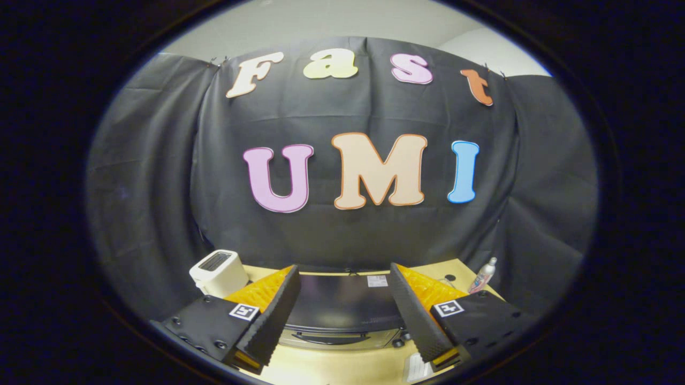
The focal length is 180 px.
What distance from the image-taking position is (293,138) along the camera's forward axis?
1.980ft

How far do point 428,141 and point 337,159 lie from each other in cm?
36.7

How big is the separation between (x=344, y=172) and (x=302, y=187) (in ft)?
0.572

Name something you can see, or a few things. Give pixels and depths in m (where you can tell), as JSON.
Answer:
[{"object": "white toaster", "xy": [219, 272], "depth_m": 0.402}, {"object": "toaster oven", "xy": [345, 313], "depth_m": 0.284}, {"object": "slim curved door handle", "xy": [332, 340]}, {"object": "worktop", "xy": [332, 369]}, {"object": "small spray bottle", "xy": [483, 275], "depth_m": 0.422}]

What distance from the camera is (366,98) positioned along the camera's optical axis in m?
0.566

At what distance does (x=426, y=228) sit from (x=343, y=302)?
529mm

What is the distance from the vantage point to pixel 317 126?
0.592 m

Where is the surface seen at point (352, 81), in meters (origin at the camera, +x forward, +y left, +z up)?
(0.548, -0.025, 0.548)

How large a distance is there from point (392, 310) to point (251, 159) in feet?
2.436

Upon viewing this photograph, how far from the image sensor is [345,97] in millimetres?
566

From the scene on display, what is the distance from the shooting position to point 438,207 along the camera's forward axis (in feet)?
2.205

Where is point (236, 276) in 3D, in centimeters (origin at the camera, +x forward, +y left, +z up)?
(49.0, 40.0, -32.1)

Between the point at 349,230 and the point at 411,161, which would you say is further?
the point at 349,230

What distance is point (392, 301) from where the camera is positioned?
31.4cm

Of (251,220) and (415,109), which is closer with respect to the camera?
(415,109)

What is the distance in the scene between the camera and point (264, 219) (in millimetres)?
687

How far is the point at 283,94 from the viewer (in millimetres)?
560
